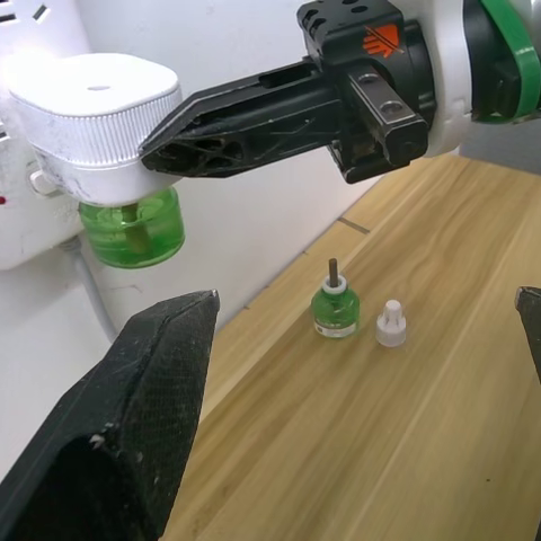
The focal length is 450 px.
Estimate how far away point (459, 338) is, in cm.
39.7
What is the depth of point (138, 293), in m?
0.32
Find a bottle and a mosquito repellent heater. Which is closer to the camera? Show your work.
Bottle: pixel (133, 231), depth ≈ 19.1 cm
Mosquito repellent heater: pixel (91, 106), depth ≈ 15.2 cm
Compare the depths: 15.2 < 19.1
Answer: mosquito repellent heater
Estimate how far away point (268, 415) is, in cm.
34.8
